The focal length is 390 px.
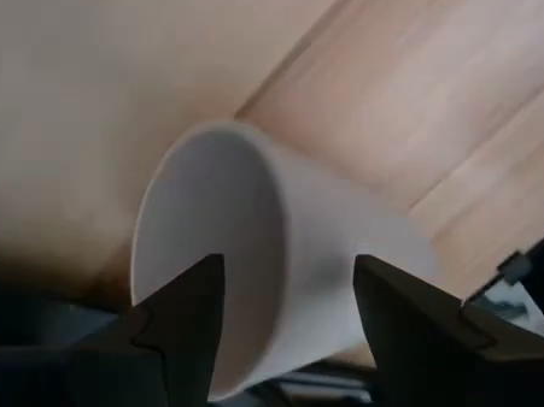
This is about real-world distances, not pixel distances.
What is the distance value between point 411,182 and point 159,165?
146 millimetres

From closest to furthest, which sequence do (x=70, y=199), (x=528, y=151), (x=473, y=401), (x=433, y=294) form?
(x=473, y=401) < (x=433, y=294) < (x=70, y=199) < (x=528, y=151)

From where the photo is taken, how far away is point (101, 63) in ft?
0.38

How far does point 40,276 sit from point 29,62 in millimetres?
89

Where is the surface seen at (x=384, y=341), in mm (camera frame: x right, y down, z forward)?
(25, 31, 88)

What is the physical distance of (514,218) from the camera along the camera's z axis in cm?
31.1

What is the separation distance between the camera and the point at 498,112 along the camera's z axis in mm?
215

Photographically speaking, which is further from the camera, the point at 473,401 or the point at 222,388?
the point at 222,388

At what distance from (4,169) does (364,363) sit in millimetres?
350

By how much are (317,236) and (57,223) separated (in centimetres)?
10.0

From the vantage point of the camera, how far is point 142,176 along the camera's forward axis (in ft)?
0.48

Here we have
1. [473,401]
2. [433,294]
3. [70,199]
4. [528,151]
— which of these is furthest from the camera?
[528,151]

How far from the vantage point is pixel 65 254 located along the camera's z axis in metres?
0.16

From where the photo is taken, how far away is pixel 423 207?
0.24 m

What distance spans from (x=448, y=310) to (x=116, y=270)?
0.471 feet

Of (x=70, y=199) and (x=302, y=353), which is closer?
(x=302, y=353)

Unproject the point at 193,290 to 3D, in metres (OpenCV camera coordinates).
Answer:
(-0.017, 0.018, 0.081)

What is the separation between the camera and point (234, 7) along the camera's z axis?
0.405 ft

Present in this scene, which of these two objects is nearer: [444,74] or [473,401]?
[473,401]

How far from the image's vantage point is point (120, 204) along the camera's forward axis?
0.15 metres

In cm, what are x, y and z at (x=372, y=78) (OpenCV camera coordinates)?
(4.2, -5.2, 16.5)

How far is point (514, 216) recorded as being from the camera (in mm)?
308

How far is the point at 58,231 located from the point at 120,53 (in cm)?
7.4
